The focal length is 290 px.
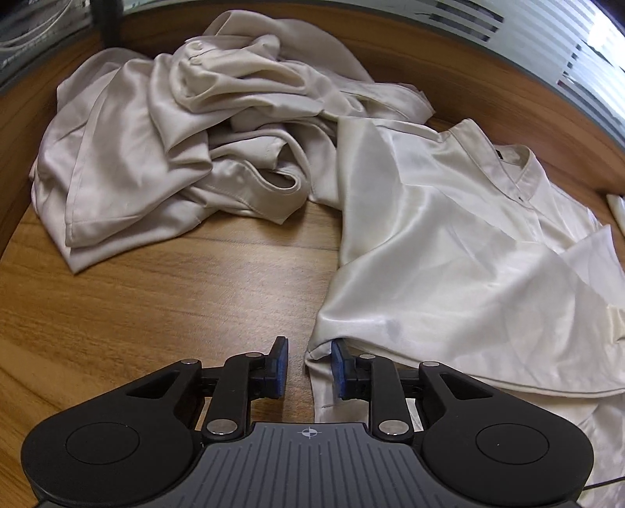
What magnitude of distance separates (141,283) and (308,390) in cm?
13.7

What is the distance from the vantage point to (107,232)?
18.2 cm

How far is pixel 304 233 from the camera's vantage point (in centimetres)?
22.4

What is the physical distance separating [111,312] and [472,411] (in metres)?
0.21

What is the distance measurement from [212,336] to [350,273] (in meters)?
0.10

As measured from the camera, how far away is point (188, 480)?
0.04 meters

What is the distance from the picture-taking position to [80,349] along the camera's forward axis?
0.15 metres

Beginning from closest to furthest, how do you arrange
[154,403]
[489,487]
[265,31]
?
[489,487], [154,403], [265,31]

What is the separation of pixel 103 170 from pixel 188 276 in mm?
123

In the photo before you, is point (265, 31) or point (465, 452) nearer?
point (465, 452)

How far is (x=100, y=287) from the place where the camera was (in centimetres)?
17.8

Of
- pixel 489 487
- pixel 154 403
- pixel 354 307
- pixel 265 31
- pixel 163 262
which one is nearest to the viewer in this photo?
pixel 489 487

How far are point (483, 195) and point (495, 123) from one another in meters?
0.19

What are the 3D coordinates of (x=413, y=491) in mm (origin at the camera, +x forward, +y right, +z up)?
(39, 19, -40)

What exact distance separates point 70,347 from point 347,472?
209mm

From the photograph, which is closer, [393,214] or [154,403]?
[154,403]

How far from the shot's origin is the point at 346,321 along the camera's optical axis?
16.0 centimetres

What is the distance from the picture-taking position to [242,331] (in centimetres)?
18.0

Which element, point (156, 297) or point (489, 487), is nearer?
point (489, 487)

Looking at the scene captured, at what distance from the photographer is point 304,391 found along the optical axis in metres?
0.16

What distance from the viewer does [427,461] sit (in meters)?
0.05

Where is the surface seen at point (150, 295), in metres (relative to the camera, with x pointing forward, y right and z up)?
(0.182, -0.112, -0.018)

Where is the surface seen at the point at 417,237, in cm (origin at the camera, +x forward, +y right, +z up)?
(20.9, 8.0, 2.5)
